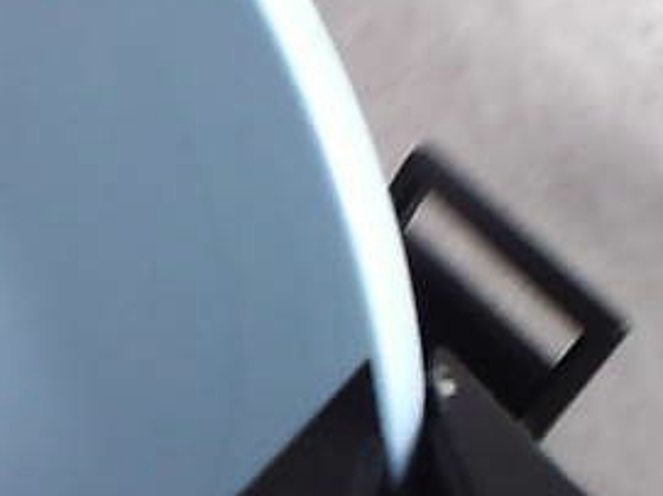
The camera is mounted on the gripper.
Of the spot at (654, 372) and the spot at (28, 13), is the latter farther from the camera? (yes/no)

No.

Of the spot at (299, 265) and the spot at (125, 318), is the latter farther from the camera? (yes/no)

Yes.

Of the spot at (446, 296) and the spot at (434, 431), is the latter farther from the camera? (yes/no)

No.

How far does the camera sit from the spot at (495, 194) in centimetres? Answer in a sentence.

It's roughly 60.3cm from the lens.

